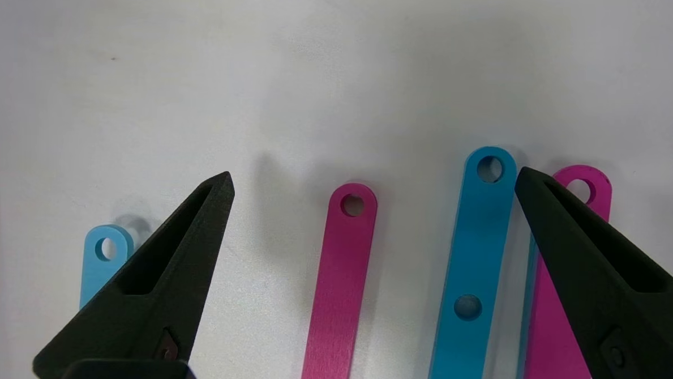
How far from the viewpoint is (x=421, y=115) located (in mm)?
143

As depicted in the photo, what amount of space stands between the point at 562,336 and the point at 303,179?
10.9 centimetres

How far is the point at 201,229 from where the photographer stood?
0.097 meters

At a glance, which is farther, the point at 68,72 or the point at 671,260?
the point at 68,72

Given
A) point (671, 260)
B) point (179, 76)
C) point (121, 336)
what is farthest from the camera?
point (179, 76)

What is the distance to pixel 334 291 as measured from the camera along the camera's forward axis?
139 millimetres

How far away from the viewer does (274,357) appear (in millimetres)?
149

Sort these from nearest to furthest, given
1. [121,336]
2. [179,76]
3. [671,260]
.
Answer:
[121,336] < [671,260] < [179,76]

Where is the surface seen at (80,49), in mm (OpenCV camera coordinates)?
(-115, -63, 170)

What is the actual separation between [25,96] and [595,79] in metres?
0.243

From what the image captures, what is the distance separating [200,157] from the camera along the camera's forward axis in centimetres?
15.8

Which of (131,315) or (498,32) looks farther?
(498,32)

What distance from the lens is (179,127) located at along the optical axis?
6.30 inches

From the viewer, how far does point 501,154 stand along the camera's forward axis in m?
0.131

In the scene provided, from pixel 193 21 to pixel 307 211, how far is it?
96mm

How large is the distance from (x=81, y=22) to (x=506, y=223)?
201 millimetres

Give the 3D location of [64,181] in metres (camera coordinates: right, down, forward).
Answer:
(-0.123, -0.004, 0.169)

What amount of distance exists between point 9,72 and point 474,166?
21.1cm

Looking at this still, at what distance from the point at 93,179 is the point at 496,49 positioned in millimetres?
178

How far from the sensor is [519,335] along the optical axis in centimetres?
13.4

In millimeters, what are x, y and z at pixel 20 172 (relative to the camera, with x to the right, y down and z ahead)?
(-146, -8, 173)

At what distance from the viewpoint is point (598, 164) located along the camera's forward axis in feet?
0.433
